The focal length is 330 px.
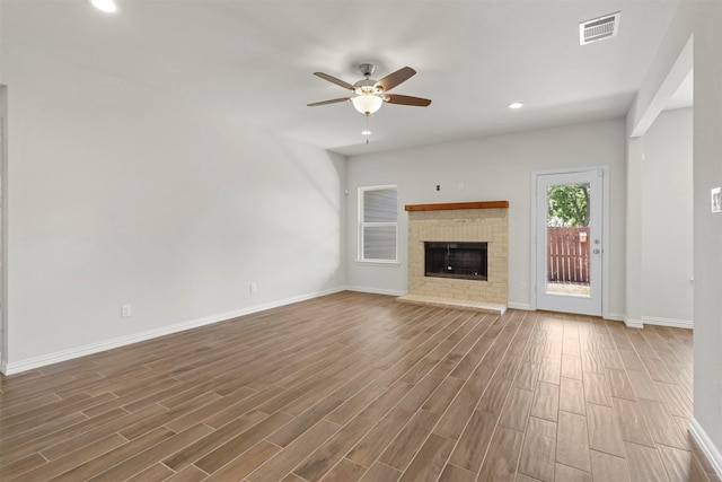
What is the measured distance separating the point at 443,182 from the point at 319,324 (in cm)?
327

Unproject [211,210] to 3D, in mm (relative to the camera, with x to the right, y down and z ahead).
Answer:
(-1950, -397, 4336)

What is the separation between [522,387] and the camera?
2498 millimetres

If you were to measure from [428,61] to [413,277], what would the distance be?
375cm

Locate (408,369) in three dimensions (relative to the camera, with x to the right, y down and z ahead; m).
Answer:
(0.41, 1.10, 2.84)

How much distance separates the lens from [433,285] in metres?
5.79

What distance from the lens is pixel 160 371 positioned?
2834 millimetres

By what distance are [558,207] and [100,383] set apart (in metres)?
5.65

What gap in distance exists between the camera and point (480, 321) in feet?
14.5

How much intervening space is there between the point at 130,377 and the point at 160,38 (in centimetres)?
275

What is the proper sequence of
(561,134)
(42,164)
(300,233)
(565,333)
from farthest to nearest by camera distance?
(300,233) > (561,134) > (565,333) > (42,164)

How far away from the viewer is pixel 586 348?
336 centimetres

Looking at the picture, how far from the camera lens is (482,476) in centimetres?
158

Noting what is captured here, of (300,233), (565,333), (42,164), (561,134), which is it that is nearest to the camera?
(42,164)

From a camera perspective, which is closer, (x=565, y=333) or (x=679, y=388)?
(x=679, y=388)

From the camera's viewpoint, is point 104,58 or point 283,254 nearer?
point 104,58

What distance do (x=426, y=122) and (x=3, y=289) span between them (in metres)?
4.81

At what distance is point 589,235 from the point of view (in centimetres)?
463

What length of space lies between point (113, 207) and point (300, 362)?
2.48 m

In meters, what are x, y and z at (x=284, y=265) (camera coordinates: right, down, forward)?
(-1.25, 0.41, 5.46)

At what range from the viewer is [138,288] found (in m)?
3.58

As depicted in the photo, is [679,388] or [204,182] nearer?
[679,388]

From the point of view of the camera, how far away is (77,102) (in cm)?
311
